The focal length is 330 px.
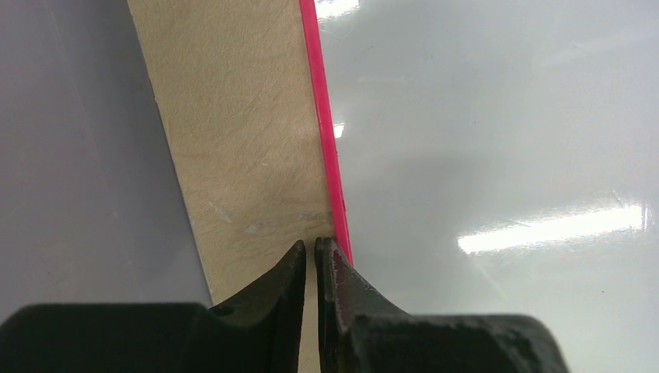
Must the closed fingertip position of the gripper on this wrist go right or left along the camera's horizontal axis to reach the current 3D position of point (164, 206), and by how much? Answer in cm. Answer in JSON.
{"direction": "left", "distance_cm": 7.3}

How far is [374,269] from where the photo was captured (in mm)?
152

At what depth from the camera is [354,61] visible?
0.436 ft

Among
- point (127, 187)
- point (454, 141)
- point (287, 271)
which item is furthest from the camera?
point (127, 187)

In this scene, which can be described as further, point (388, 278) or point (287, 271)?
point (388, 278)

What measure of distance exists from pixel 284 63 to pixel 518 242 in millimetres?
124

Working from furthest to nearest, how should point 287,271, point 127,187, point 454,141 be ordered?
point 127,187, point 454,141, point 287,271

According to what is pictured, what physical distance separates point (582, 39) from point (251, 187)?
14.3 centimetres

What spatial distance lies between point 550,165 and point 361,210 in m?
0.079

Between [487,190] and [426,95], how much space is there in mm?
47

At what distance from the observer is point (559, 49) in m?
0.123

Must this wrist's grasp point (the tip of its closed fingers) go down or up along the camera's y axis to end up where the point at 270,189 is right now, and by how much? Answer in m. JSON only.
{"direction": "up", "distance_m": 0.024}

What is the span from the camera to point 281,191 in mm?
149

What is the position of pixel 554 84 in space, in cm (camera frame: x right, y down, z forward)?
(8.4, -4.0, 12.6)

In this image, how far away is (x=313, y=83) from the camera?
0.448ft

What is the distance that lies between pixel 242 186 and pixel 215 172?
14mm

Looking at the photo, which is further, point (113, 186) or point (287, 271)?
point (113, 186)

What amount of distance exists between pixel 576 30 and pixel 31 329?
0.165m

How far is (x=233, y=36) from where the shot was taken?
13.6 centimetres

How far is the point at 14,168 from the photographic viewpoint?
0.399ft

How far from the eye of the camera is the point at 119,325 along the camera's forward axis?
3.2 centimetres

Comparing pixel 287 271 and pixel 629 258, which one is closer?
pixel 287 271

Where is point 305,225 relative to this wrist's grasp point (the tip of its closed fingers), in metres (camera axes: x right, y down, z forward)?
(-0.005, -0.008, 0.003)

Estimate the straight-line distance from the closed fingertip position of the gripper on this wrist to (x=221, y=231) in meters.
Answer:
0.047

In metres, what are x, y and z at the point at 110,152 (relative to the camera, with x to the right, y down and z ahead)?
(-0.104, -0.017, 0.154)

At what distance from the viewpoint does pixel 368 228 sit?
0.148 m

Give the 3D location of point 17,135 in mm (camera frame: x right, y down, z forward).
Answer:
(-118, -20, 123)
